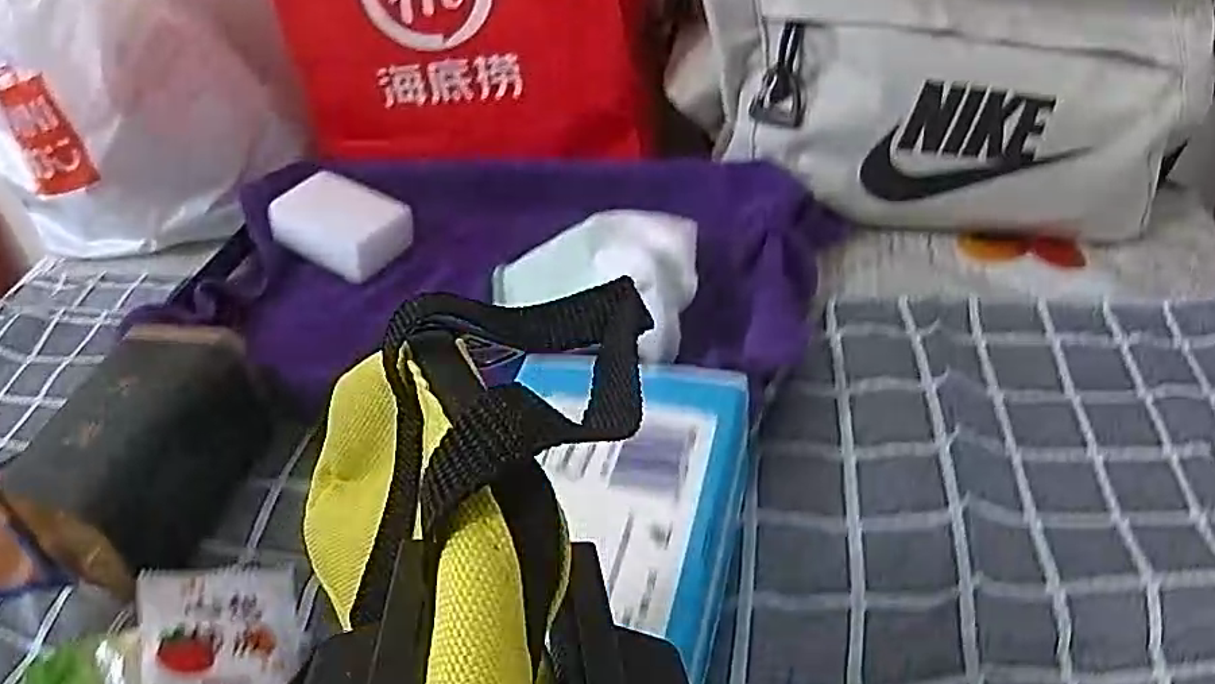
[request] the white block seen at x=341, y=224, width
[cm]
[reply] About 5.7 centimeters across.
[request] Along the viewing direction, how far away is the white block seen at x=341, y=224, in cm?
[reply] Close to 49.2 centimeters.
